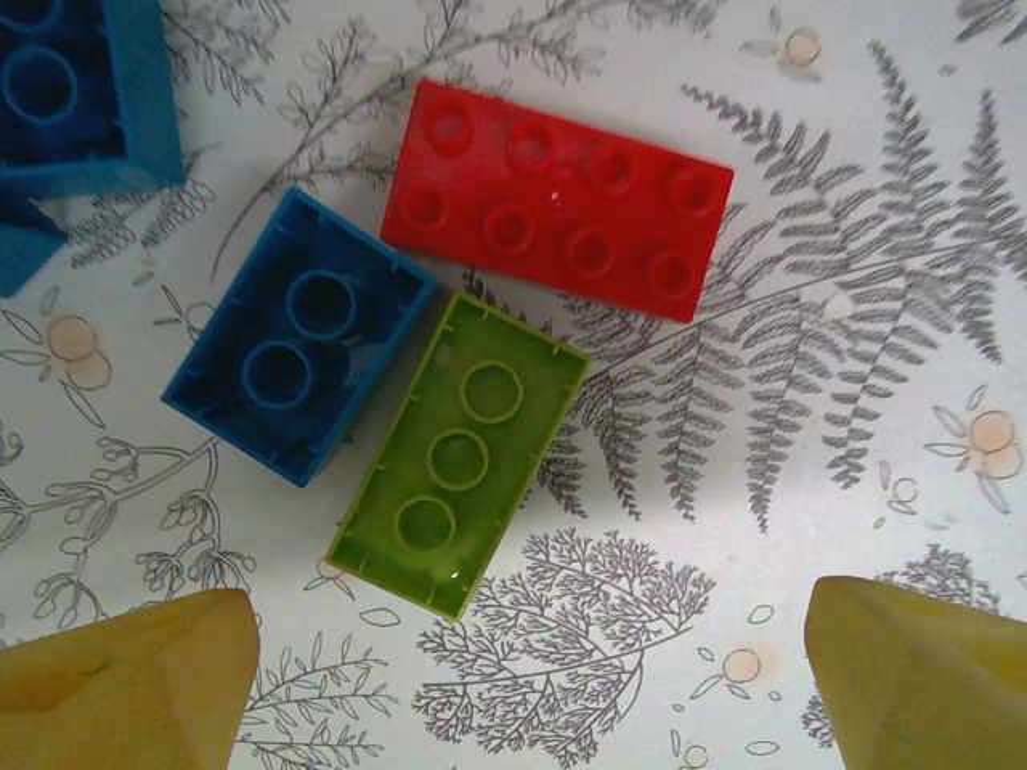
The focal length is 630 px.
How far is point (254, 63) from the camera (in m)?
0.134
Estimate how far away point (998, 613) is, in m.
0.152
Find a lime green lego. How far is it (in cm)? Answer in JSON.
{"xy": [458, 448], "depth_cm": 13.3}
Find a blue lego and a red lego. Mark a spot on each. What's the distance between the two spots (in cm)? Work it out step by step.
Blue lego: at (297, 355), depth ≈ 12.4 cm
Red lego: at (554, 218), depth ≈ 12.0 cm
Gap across the image ≈ 5.7 cm
Depth gap = 12.4 − 12.0 = 0.4 cm
Straight-line distance = √(gap across the image² + depth gap²) = √(5.7² + 0.4²) = 5.7 cm
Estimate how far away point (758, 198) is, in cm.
14.0
